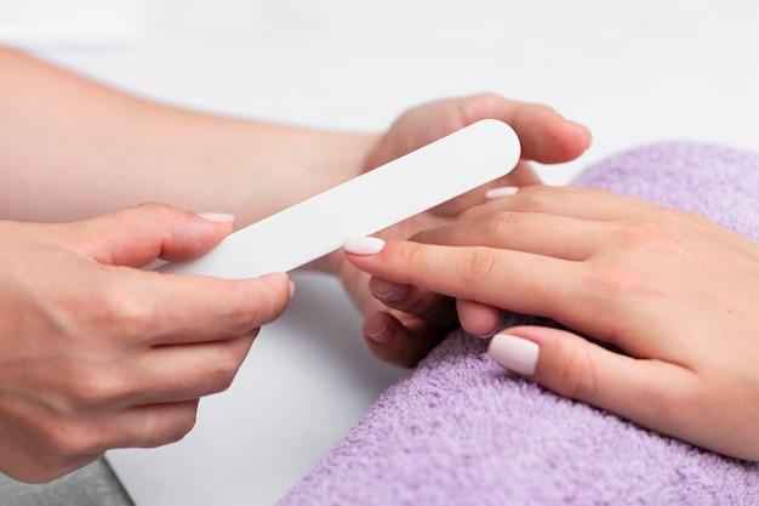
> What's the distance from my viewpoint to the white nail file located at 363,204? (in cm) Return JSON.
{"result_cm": 48.0}
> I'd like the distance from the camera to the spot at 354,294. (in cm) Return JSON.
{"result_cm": 63.8}
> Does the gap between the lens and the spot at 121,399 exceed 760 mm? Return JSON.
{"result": false}
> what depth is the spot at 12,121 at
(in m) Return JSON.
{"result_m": 0.634}
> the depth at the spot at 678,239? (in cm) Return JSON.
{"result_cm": 48.9}
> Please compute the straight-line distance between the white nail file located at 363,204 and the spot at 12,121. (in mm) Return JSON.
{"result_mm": 219}
